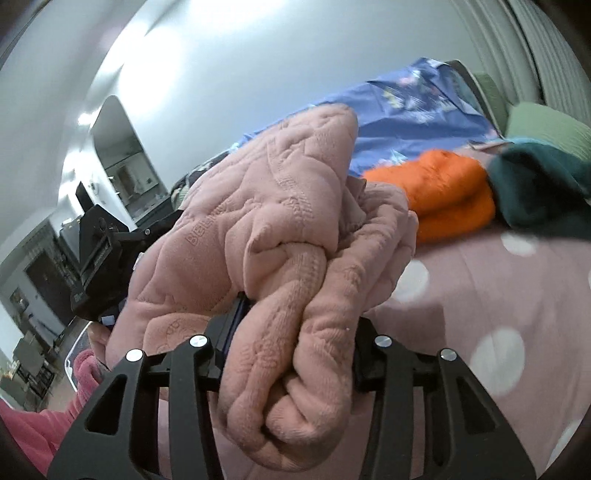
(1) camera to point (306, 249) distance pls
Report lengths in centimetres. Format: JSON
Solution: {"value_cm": 8.5}
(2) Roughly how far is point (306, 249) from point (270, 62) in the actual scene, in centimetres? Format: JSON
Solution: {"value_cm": 150.2}
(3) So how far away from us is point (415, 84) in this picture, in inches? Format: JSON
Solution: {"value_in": 30.0}
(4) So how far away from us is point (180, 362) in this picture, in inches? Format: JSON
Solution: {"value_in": 2.4}
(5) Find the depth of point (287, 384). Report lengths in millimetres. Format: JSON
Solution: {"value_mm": 64}
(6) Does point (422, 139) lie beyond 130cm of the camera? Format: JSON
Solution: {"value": false}
